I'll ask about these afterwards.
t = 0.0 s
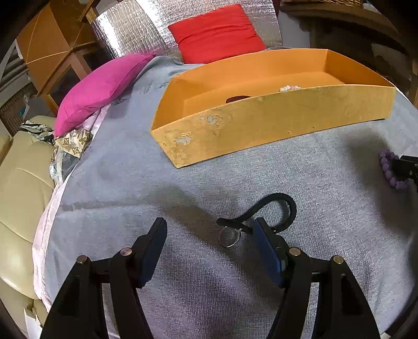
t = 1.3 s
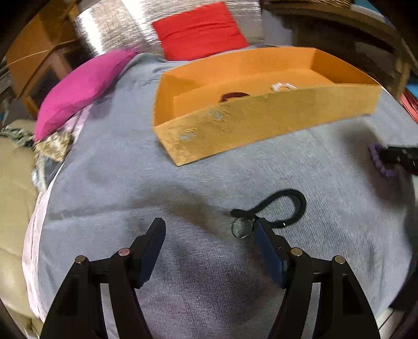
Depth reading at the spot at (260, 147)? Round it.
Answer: The camera is 7 in from the spot at (260, 147).
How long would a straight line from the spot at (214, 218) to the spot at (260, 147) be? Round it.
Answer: Just about 4 in.
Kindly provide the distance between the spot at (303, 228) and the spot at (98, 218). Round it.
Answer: That's roughly 9 in.
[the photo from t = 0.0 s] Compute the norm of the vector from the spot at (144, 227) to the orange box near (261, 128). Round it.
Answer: It comes to 6 in.
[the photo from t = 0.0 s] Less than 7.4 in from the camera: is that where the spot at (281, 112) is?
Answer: Yes
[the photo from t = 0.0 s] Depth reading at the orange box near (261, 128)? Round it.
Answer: That's 6 in.
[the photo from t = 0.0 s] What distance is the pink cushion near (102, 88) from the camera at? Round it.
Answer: About 12 in.
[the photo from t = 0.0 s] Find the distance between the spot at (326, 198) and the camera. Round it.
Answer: Around 4 in.
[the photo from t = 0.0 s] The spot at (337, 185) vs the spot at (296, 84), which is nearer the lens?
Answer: Going with the spot at (337, 185).
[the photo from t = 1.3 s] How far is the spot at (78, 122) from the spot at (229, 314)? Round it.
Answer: ~25 in
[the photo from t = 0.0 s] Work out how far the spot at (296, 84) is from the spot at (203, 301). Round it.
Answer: Close to 14 in.
